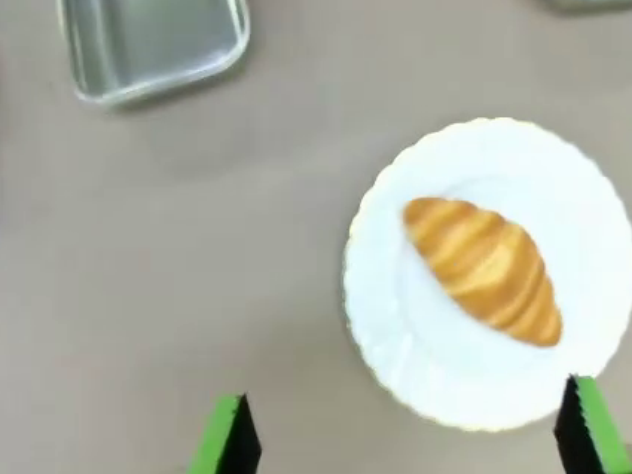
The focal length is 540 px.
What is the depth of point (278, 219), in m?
0.378
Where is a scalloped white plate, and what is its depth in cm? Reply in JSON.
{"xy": [464, 375], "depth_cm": 38.5}
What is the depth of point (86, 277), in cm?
36.9
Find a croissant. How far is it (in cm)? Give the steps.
Location: (488, 263)
Endpoints: (455, 300), (524, 232)
Size in pixels = sqrt((524 - 455)^2 + (300 - 232)^2) = 97 px
True size: about 6.5 cm
Distance from the camera = focal length * true size / size in pixels = 540 * 6.5 / 97 = 36.2 cm
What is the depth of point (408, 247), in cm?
38.0
